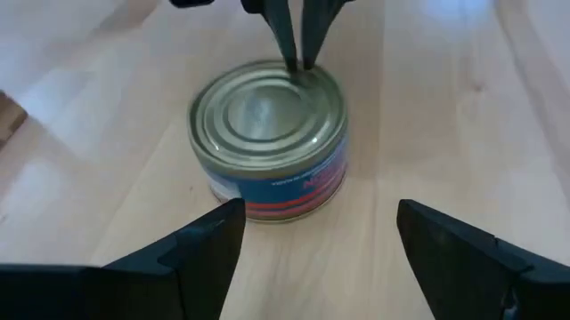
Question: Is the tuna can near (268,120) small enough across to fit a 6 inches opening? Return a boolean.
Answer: true

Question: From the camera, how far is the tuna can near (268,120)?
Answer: I'd say 13.2 centimetres.

